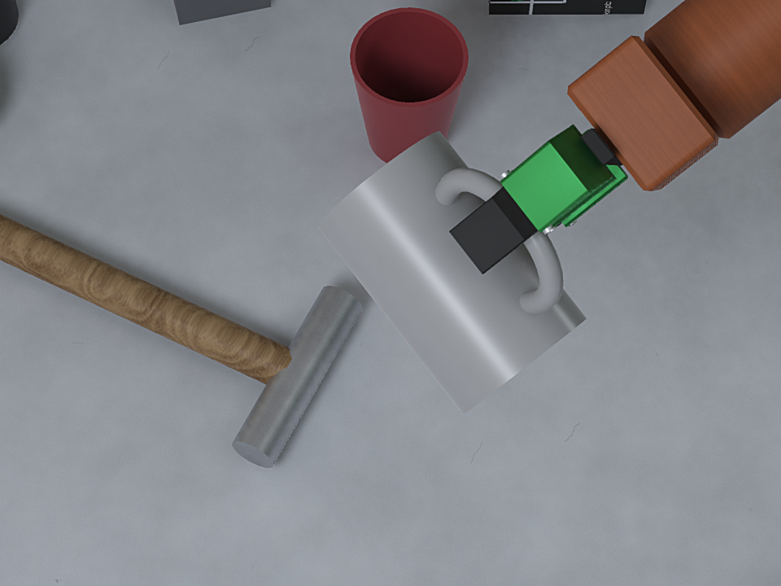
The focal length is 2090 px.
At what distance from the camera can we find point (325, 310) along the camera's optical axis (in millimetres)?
1205

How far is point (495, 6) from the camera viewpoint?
1.32m

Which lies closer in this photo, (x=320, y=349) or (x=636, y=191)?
(x=320, y=349)

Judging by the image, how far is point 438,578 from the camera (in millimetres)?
1159

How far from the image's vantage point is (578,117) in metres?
1.30

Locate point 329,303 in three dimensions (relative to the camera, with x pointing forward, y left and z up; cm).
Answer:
(120.7, 3.5, -0.6)

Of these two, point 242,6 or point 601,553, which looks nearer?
point 601,553

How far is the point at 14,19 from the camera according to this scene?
4.302 feet

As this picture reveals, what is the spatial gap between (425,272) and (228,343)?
343mm

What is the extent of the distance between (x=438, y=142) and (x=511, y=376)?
10.6cm

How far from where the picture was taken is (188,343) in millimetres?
1205

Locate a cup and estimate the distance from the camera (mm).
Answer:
[407, 73], 1274 mm

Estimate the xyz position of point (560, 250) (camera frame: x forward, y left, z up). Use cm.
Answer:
(125.4, -10.2, 2.6)

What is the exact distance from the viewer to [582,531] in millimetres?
1172

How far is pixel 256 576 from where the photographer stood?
1.16m

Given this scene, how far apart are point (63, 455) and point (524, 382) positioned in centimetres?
26.8

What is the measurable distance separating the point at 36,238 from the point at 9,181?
64mm
